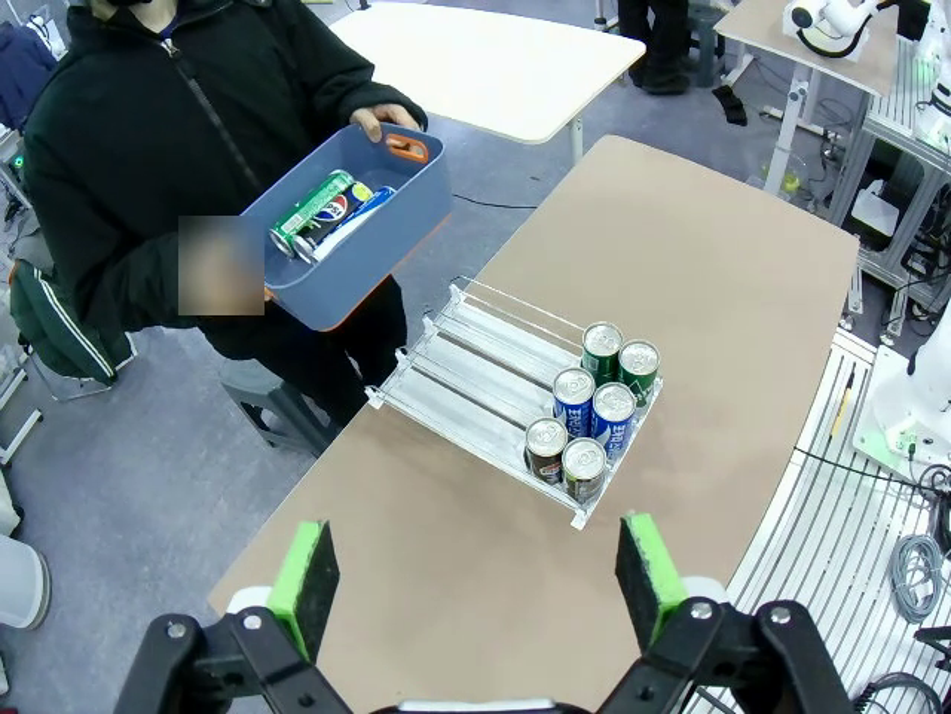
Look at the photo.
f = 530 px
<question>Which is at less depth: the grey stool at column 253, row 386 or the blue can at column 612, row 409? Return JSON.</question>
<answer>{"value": "blue can"}</answer>
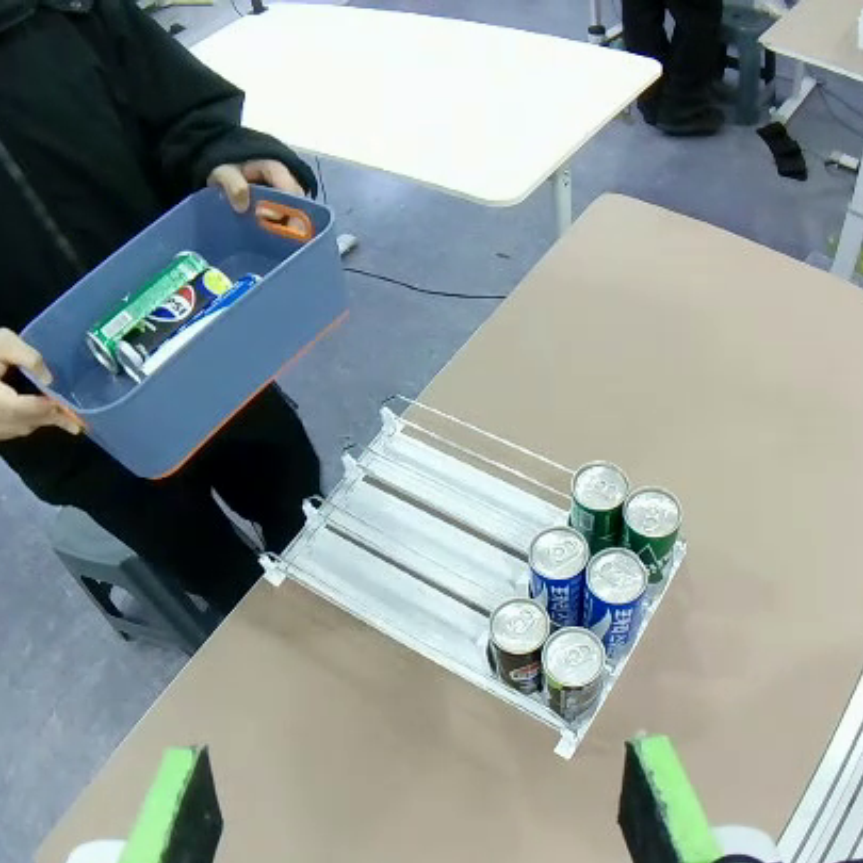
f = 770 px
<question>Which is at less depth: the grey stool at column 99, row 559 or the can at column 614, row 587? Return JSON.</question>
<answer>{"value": "can"}</answer>
